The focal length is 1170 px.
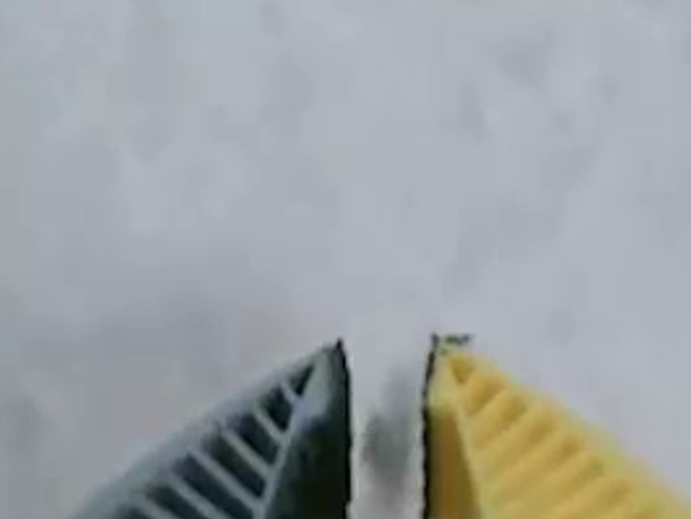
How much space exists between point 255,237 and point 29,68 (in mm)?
49

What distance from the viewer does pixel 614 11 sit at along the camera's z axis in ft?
0.624

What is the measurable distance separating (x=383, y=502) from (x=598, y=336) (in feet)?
0.129

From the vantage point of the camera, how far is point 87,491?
171 mm

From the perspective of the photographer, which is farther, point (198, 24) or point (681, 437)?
point (198, 24)

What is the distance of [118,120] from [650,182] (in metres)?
0.085

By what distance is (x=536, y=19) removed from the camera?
19.1 centimetres

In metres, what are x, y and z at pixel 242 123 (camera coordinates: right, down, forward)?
(-0.017, -0.022, 0.189)

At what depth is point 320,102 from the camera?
18.9 cm

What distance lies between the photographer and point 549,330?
173mm

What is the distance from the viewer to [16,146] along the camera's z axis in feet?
0.624

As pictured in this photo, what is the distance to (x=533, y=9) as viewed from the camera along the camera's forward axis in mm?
191

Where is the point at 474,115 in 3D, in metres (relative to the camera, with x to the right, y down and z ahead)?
(0.021, -0.023, 0.186)

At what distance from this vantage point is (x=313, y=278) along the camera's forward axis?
179 mm

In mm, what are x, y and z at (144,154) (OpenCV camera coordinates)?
(-32, -17, 188)

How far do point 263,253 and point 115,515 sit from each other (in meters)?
0.085

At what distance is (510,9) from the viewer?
19.2 cm

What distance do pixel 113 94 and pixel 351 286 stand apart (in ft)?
0.170
